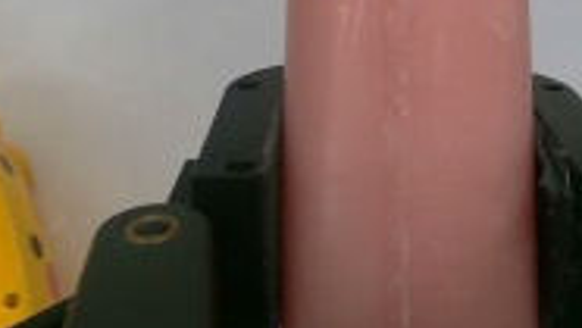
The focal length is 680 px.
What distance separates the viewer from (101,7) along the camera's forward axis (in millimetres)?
223

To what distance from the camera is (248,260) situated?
0.077 metres

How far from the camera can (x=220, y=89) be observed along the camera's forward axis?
21.3cm

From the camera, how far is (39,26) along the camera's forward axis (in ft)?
0.732

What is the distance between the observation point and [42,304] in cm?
14.8

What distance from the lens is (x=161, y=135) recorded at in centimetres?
21.1

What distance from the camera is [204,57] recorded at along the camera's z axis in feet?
0.710

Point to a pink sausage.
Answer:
(408, 204)
